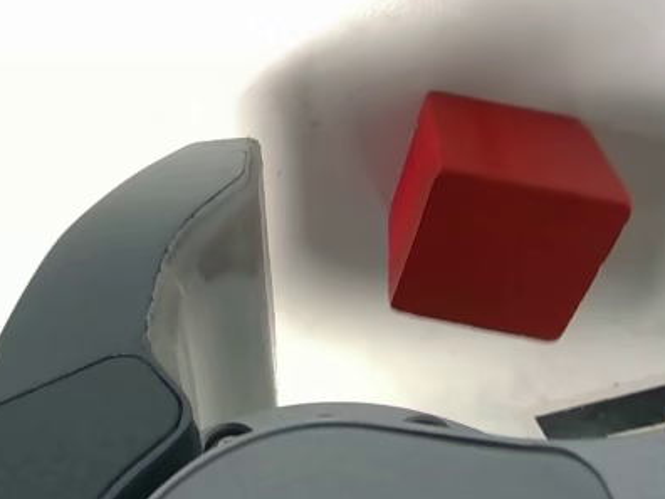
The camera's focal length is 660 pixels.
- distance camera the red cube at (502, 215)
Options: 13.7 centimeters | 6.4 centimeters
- 13.7 centimeters
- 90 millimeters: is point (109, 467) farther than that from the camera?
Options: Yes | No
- No
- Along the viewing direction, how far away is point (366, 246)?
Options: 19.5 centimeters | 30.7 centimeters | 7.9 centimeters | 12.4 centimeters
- 19.5 centimeters
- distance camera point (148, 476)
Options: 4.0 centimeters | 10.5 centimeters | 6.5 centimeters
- 6.5 centimeters
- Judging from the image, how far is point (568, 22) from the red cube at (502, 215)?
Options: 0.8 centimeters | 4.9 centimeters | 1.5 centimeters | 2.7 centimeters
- 4.9 centimeters
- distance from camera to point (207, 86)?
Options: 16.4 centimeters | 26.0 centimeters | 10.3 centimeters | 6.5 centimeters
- 16.4 centimeters
